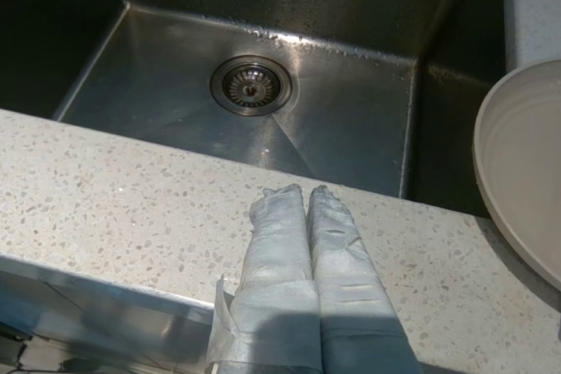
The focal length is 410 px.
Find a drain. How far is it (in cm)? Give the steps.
Location: (251, 88)
Edge pixels: (210, 85), (291, 85)
Size in the image = 291 - 210 = 81 px
Actual size ≈ 11.8 cm
Distance from the camera = focal length · actual size / size in the image = 410 · 11.8 / 81 = 59.7 cm
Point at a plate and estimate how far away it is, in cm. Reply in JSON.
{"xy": [544, 109], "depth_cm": 30.1}
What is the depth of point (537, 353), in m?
0.24
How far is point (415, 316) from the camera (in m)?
0.25
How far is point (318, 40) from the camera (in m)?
0.64
